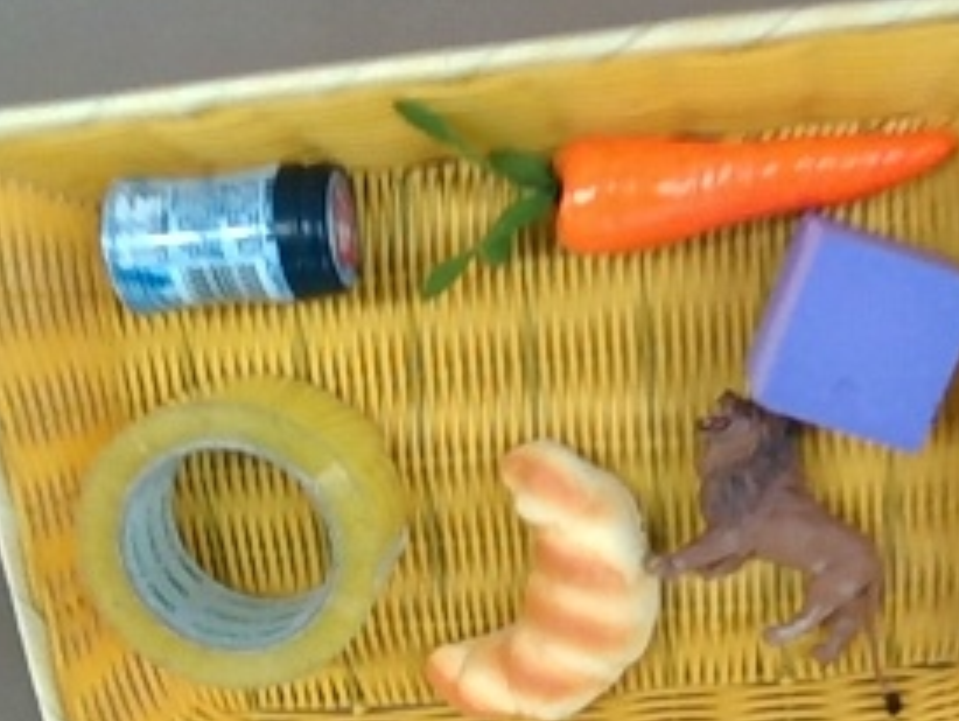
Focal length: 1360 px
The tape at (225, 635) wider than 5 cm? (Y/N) Y
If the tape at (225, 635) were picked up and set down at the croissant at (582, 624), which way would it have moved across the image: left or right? right
